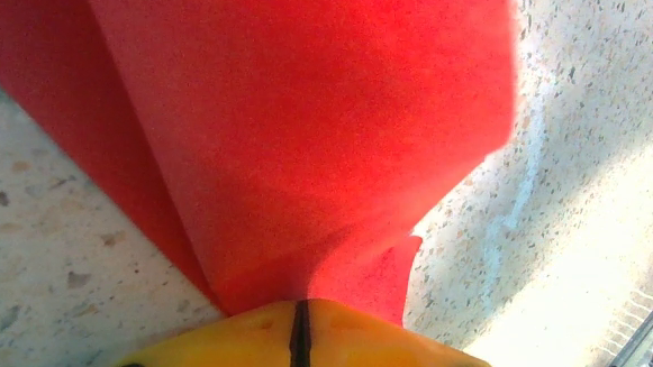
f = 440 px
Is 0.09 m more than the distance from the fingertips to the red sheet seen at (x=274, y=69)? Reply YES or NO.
YES

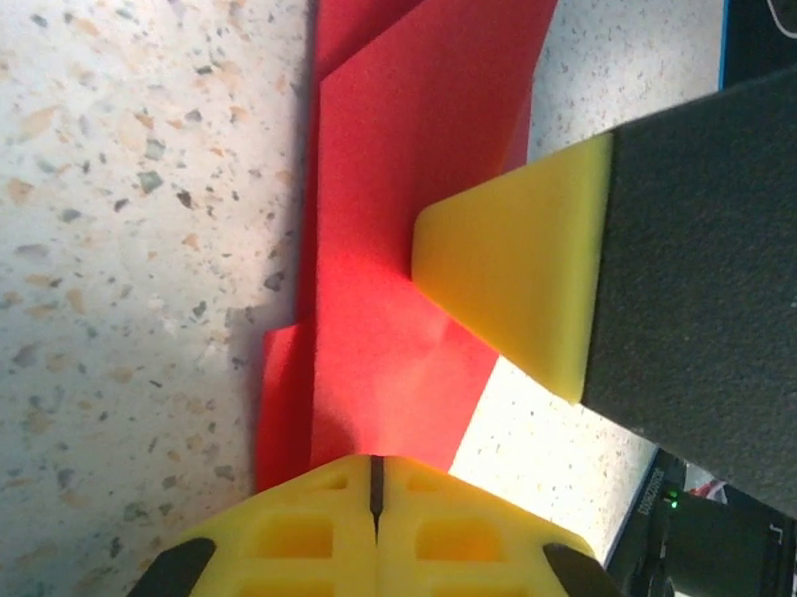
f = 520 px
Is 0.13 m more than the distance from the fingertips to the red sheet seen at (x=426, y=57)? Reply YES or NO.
YES

